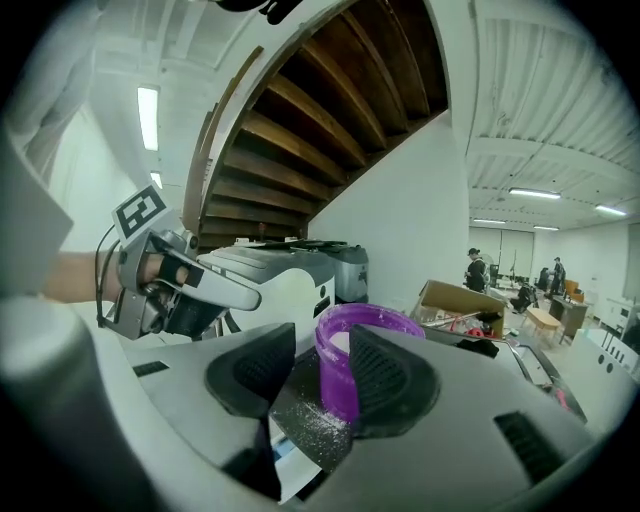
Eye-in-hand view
> How far are pixel (438, 186) and pixel (282, 161) from each other (meters)? Roughly is fine.
1.4
> Determine the distance from pixel (397, 272) to pixel (316, 129). (Unit: meters) Roughly is fine.
1.4
> Pixel (438, 186) and pixel (212, 230): which is further from the camera?
pixel (212, 230)
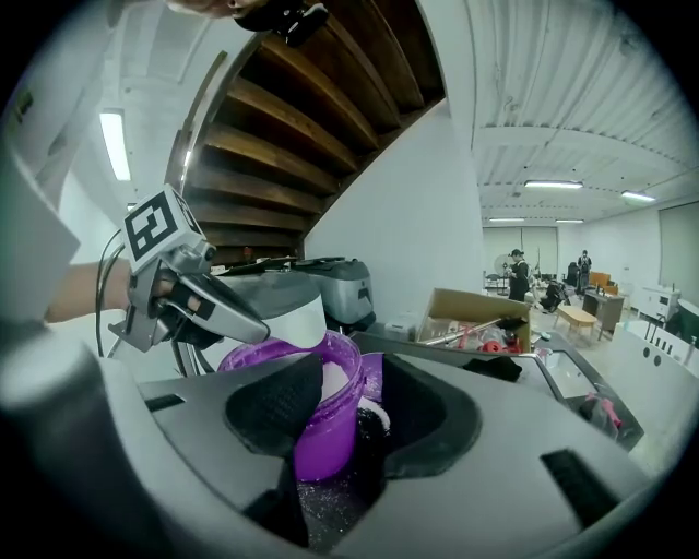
> How far are pixel (347, 287) and pixel (473, 288) from each other (meters)? Roughly is fine.
1.1
> Determine the distance from pixel (437, 322) to pixel (304, 359). (Unit: meters) Roughly is fine.
1.0
> Pixel (304, 359) and pixel (468, 258): which is further from the camera?
pixel (468, 258)
